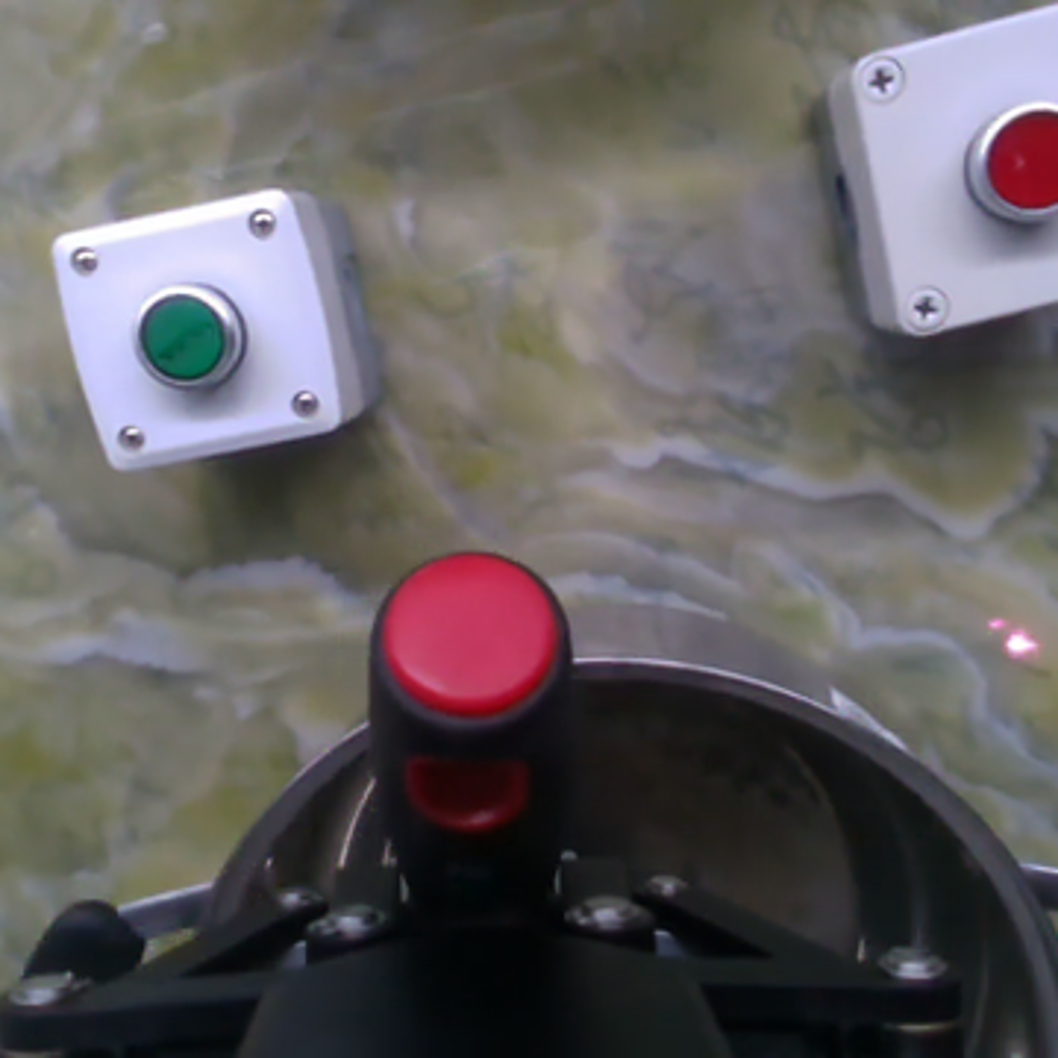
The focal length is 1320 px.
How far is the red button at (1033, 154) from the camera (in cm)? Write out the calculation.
Actual span ≈ 2.7 cm
Endpoints: (1033, 107), (1033, 218)
Span in the image = 218 − 107 = 111 px
Depth = focal length × actual span ÷ span in the image = 1320 × 2.7 ÷ 111 = 32.1 cm
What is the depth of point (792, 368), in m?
0.438
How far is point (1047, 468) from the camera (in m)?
0.437
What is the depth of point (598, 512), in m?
0.452
